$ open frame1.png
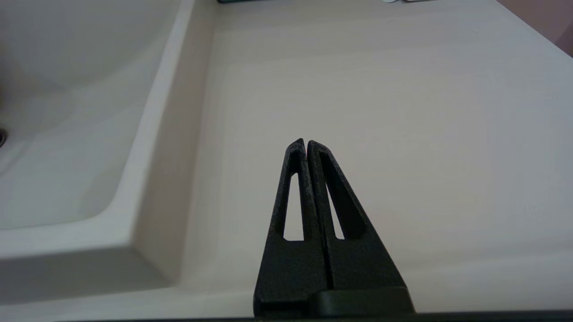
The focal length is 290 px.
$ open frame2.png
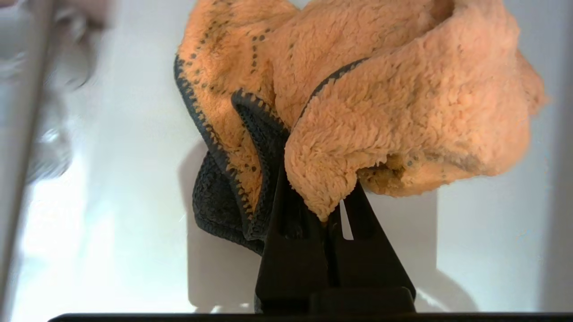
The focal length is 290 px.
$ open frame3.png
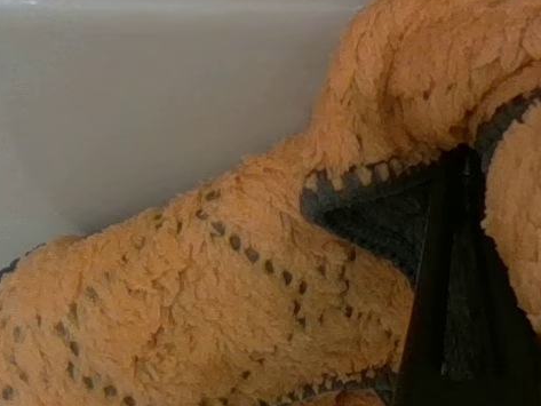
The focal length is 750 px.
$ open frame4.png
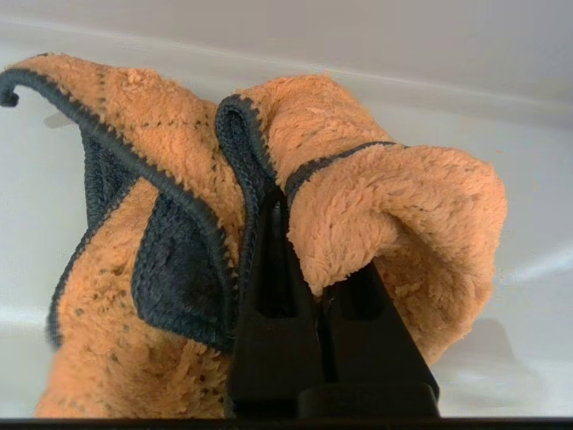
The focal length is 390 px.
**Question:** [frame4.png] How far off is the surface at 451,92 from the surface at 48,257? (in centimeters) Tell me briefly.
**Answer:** Roughly 15.6 cm in a straight line.

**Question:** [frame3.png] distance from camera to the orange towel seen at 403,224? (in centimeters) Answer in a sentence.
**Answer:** The orange towel seen at 403,224 sits about 12.6 cm away.

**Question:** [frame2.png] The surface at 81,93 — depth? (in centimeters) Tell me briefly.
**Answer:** 12.4 cm from the camera.

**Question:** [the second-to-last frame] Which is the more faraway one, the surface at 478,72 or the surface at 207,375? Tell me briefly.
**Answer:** The surface at 207,375, by depth.

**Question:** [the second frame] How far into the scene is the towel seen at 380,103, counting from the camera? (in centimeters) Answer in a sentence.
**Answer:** The camera is 7.8 cm from the towel seen at 380,103.

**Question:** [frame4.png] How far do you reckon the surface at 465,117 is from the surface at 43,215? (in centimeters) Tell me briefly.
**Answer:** Straight line: 15.3 cm.

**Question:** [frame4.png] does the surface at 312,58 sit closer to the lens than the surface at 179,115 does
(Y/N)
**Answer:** N

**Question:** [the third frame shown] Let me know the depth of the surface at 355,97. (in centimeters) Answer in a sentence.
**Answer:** The surface at 355,97 sits about 12.6 cm away.

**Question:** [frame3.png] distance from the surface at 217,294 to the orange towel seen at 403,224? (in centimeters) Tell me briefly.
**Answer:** Roughly 3.8 cm in a straight line.

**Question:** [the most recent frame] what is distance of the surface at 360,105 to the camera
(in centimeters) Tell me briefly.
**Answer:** Close to 14.8 cm.

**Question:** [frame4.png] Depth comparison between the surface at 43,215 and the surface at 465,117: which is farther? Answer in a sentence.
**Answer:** The surface at 465,117 is further away.

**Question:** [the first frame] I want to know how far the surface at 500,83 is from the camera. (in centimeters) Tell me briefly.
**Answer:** Approximately 26.4 cm.

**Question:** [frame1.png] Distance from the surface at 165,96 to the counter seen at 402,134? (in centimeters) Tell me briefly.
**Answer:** Around 19.0 cm.

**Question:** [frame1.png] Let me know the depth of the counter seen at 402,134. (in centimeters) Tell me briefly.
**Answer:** Somewhere near 24.0 cm.

